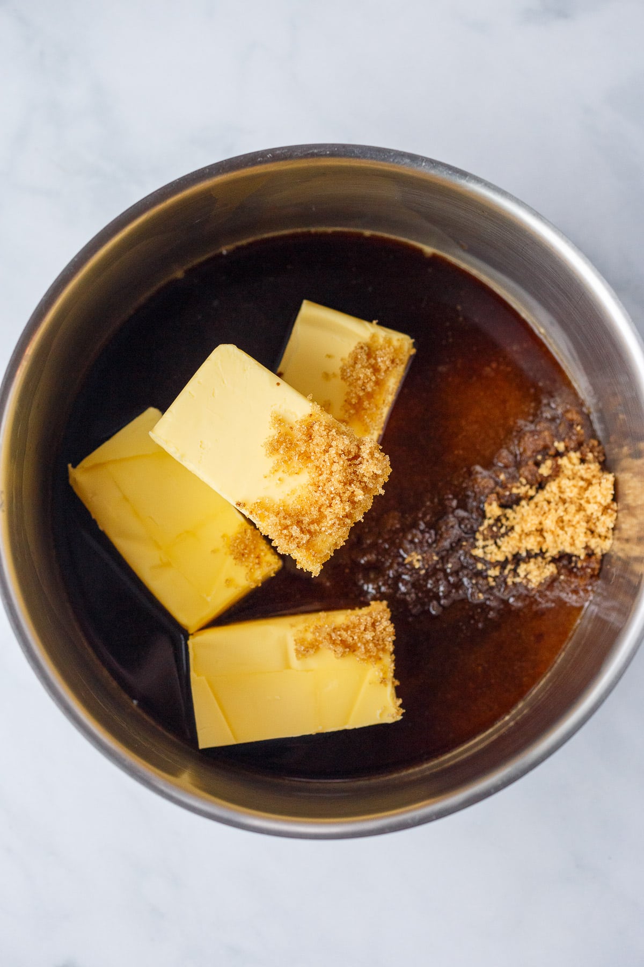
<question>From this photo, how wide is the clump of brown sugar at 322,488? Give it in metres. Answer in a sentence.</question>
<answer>The true width of the clump of brown sugar at 322,488 is 0.032 m.</answer>
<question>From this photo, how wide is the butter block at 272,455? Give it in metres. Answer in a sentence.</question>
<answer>The true width of the butter block at 272,455 is 0.040 m.</answer>
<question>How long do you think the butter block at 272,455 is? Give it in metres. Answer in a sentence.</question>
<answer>The longest side of the butter block at 272,455 is approximately 0.068 m.</answer>
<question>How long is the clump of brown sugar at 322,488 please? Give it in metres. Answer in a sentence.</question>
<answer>End to end, the clump of brown sugar at 322,488 spans about 0.046 m.</answer>
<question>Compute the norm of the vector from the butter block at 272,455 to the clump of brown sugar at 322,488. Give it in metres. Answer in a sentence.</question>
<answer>The distance separating the butter block at 272,455 and the clump of brown sugar at 322,488 is roughly 0.020 m.</answer>
